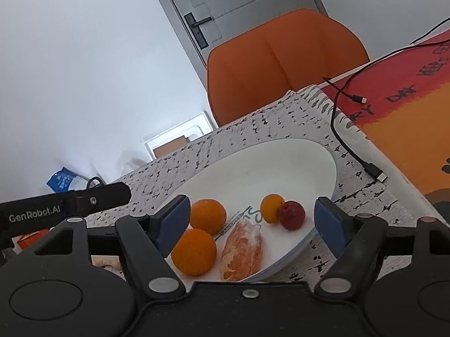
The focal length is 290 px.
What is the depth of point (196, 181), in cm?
34.4
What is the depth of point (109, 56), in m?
1.68
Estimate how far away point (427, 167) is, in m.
0.23
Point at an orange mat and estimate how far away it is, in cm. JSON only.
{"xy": [437, 123], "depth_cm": 27.8}
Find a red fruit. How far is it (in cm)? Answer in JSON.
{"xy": [291, 215], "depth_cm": 23.1}
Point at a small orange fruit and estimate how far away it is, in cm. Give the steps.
Location: (271, 208)
Edges: (266, 221), (275, 193)
Size in pixels = sqrt((275 - 266)^2 + (221 - 193)^2) = 29 px
Actual size ≈ 2.7 cm
Depth = focal length * actual size / size in pixels = 290 * 2.7 / 29 = 27.0 cm
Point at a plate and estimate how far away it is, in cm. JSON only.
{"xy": [304, 166], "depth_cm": 28.3}
